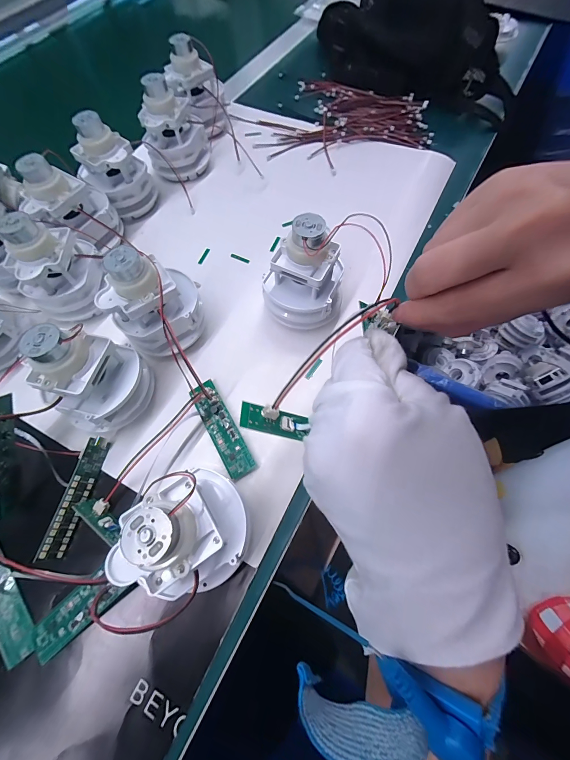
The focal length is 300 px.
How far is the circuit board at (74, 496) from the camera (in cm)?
21.9
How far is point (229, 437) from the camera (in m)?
0.23
